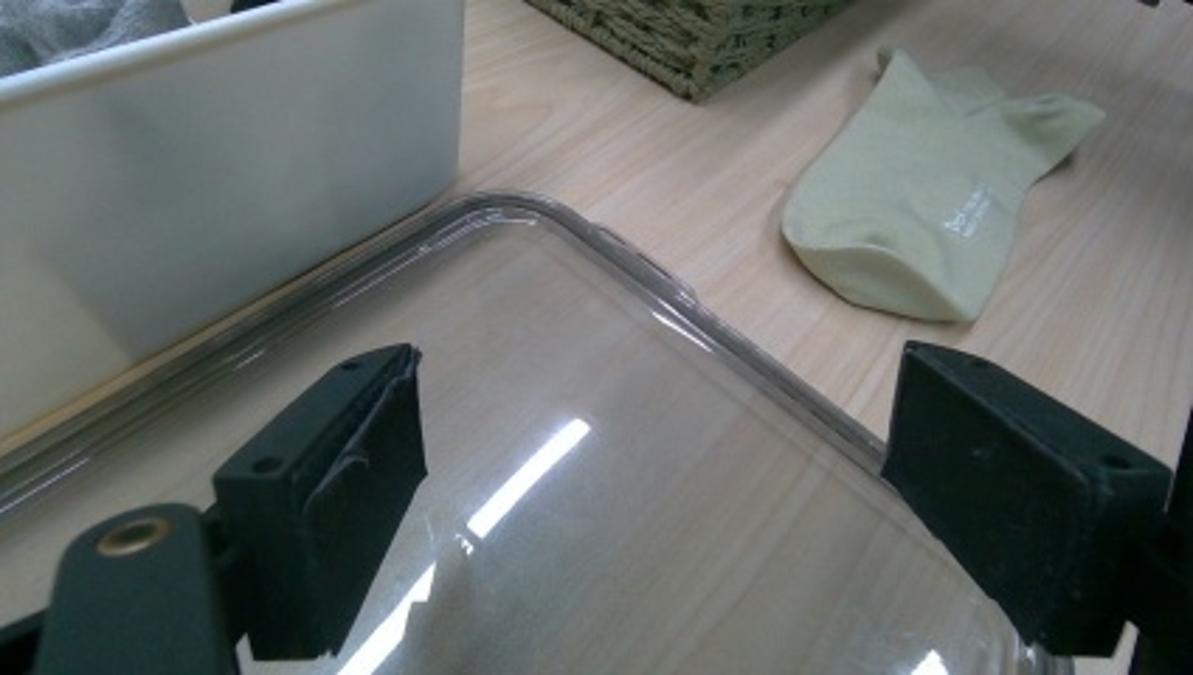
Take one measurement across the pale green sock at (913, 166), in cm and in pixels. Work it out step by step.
Real span ≈ 7.8 cm
Opposite edges: (846, 123), (1015, 231)
Apparent span = √((1015 - 846)² + (231 - 123)²) = 201 px
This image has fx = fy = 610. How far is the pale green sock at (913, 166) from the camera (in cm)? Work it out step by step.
Depth = focal length × real span / apparent span = 610 × 7.8 / 201 = 23.7 cm
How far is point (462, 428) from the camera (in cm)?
15.3
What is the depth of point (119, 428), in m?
0.140
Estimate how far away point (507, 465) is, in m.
0.149
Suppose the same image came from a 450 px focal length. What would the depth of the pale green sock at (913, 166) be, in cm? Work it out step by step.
Depth = focal length × real span / apparent span = 450 × 7.8 / 201 = 17.5 cm
